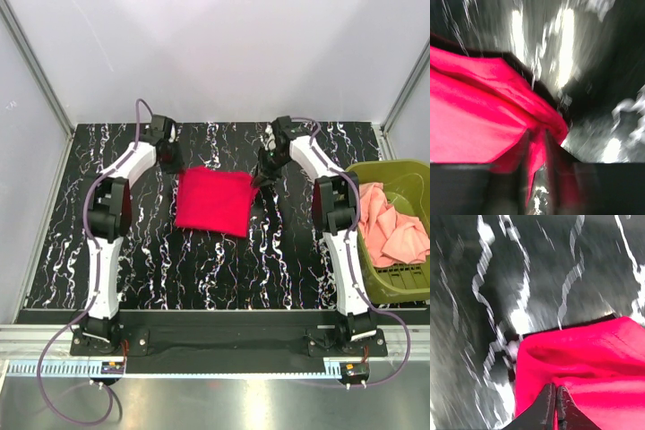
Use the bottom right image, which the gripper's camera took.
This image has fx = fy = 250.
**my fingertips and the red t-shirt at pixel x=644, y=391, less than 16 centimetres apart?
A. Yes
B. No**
A

